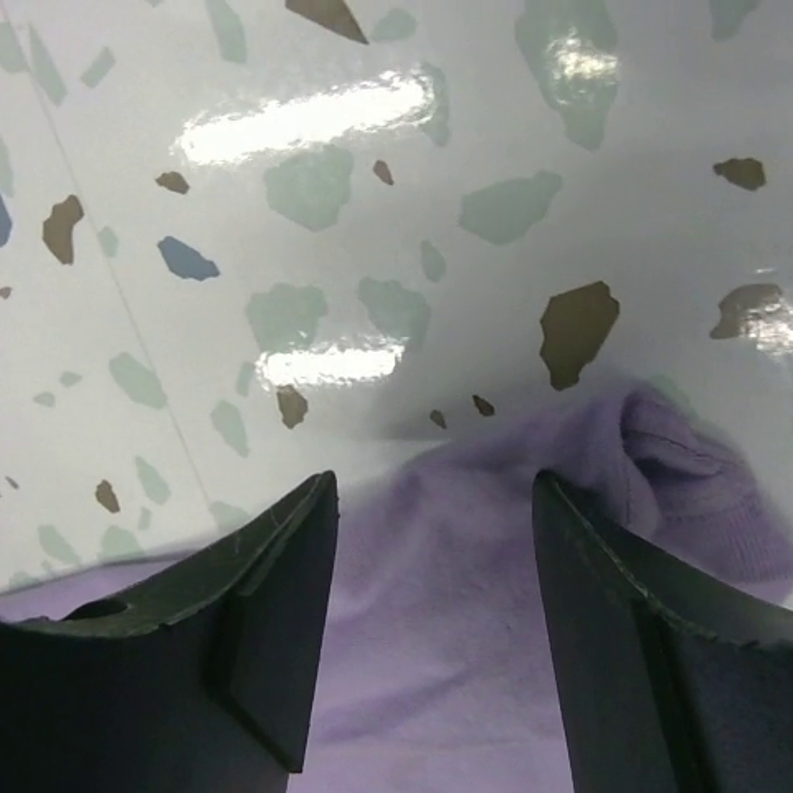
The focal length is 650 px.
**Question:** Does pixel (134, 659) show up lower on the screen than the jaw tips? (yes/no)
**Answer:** Yes

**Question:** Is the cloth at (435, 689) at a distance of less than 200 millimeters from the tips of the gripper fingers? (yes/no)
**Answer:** Yes

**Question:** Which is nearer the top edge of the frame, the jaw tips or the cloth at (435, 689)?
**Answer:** The jaw tips

